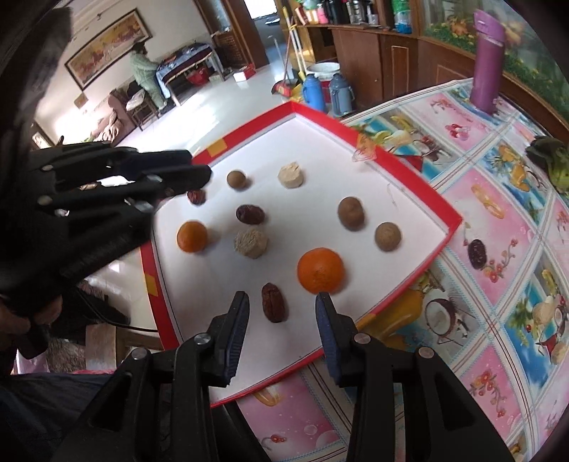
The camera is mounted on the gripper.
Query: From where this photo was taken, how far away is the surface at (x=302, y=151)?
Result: 24.4 cm
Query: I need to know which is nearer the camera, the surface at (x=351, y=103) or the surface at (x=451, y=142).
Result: the surface at (x=451, y=142)
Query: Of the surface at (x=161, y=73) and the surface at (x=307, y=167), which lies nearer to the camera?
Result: the surface at (x=307, y=167)
